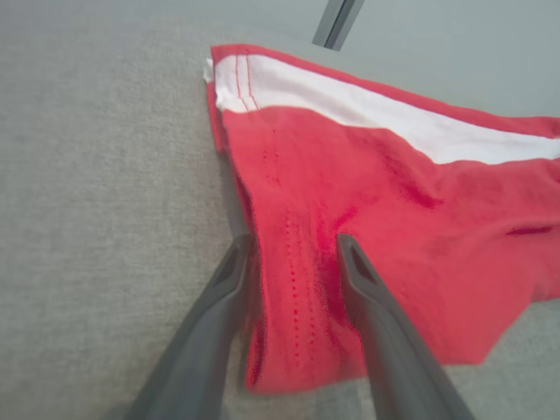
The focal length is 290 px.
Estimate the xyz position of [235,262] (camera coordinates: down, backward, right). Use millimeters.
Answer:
(16, -92, -14)

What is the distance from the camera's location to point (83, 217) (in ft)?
0.324

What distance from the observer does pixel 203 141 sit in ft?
0.445

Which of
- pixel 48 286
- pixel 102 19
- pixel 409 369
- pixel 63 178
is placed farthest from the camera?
pixel 102 19

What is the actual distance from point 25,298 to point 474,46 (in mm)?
851

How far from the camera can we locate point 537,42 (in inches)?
25.16

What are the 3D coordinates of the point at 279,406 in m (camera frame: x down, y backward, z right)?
(0.060, -0.085, 0.000)

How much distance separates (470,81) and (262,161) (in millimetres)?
827

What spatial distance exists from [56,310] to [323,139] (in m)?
0.114

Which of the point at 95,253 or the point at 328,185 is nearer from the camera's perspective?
the point at 95,253

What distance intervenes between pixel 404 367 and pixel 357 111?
0.133 m

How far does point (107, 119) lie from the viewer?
0.127 metres

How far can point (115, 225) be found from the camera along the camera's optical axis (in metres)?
0.100

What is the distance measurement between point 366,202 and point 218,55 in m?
0.105

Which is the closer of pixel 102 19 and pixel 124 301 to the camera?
pixel 124 301

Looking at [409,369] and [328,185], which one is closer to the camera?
[409,369]

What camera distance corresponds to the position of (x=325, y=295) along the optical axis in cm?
10.0

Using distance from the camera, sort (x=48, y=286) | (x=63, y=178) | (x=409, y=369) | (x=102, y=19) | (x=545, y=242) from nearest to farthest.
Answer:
(x=409, y=369)
(x=48, y=286)
(x=63, y=178)
(x=545, y=242)
(x=102, y=19)

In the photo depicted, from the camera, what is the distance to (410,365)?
61 mm

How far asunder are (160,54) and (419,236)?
170 millimetres

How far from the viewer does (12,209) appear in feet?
0.307

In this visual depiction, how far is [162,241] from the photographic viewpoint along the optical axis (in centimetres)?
10.2

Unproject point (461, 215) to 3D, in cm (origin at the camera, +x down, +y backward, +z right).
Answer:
(0.3, -14.0, 9.2)
